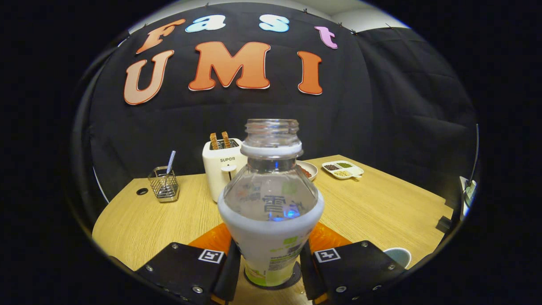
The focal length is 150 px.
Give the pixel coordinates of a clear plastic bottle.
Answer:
(271, 203)

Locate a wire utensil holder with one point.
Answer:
[164,183]

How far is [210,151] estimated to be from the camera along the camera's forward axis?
0.325m

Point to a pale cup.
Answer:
[398,255]

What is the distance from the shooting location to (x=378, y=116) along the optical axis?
85.9cm

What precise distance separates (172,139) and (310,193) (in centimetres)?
59.2

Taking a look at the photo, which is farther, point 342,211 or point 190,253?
point 342,211

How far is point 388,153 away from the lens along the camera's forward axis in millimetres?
857

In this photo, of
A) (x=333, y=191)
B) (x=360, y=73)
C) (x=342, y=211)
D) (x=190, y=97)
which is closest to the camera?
(x=342, y=211)

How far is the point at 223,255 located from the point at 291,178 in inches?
2.85

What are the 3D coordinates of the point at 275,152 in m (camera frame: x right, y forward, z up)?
(0.002, 0.074, 0.000)

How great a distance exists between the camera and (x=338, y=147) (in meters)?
0.830

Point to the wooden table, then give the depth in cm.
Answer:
(382, 208), 28.0 cm

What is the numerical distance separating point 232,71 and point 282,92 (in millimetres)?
243

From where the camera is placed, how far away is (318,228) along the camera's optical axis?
0.344 ft

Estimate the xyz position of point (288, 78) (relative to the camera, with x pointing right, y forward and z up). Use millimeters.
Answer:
(80, 595, 394)

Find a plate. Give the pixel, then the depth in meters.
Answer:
(308, 168), 0.561 meters

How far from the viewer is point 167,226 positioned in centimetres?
23.0

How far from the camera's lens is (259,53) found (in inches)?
20.05

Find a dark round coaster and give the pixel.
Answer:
(289, 282)

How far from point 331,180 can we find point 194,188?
46.8cm

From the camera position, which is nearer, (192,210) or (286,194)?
(286,194)

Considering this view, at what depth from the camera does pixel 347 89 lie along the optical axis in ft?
2.494
